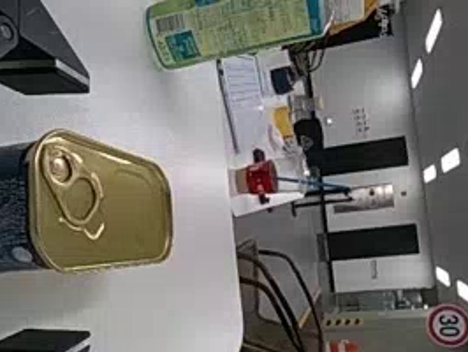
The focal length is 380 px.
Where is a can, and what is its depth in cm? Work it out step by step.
Position in the image: (60, 199)
Edge pixels: (56, 131), (59, 270)
Span in the image = √((59 - 56)² + (270 - 131)²) = 139 px
True span ≈ 5.3 cm
Depth = focal length · true span / span in the image = 380 · 5.3 / 139 = 14.5 cm
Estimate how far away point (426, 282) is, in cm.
856.4
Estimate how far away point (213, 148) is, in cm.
46.3
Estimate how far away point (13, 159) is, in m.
0.139
